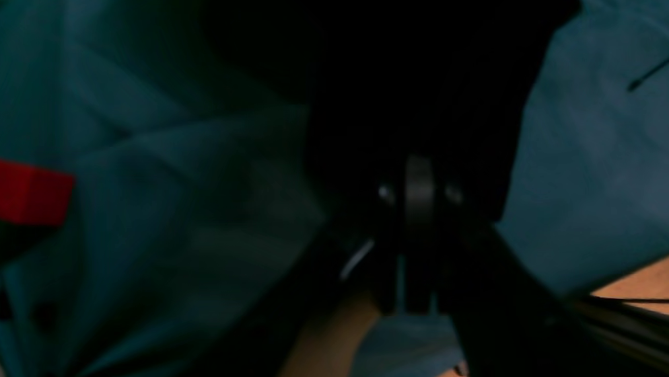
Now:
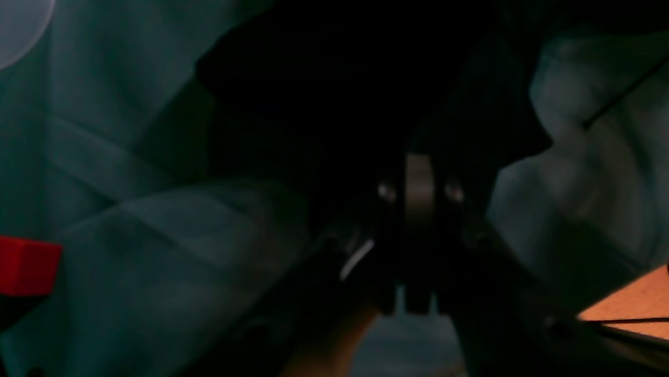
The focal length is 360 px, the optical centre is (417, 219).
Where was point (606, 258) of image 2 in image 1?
[639, 231]
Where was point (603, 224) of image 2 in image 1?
[639, 195]
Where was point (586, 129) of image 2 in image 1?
[633, 90]
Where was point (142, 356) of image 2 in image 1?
[153, 292]
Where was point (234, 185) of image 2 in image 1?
[251, 124]
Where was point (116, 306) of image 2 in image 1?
[128, 241]
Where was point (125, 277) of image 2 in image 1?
[137, 212]
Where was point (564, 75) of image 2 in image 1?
[614, 28]
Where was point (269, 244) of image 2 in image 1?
[285, 189]
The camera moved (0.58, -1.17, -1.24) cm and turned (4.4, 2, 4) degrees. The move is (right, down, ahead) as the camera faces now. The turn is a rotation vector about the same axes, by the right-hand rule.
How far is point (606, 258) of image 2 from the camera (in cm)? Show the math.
Match in image 1: (639, 231)
Lens distortion: small
Corrected for the turn = (639, 231) rotated by (-4.4, -2, -4) degrees = (624, 243)
Disparity in x = 624 − 606 = 18 px
Pixels from centre = 624 − 417 = 207 px
Depth = (focal length × move right − pixels from centre × move ahead) / disparity = (360 × 0.58 − 207 × (-1.24)) / 18 = (208.8 − (-256.68)) / 18 = 465.48 / 18 = 25.9 cm
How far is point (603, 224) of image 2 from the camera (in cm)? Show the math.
Match in image 1: (639, 195)
Lens distortion: small
Corrected for the turn = (639, 195) rotated by (-4.4, -2, -4) degrees = (620, 208)
Disparity in x = 620 − 603 = 17 px
Pixels from centre = 620 − 417 = 203 px
Depth = (focal length × move right − pixels from centre × move ahead) / disparity = (360 × 0.58 − 203 × (-1.24)) / 17 = (208.8 − (-251.72)) / 17 = 460.52 / 17 = 27.1 cm
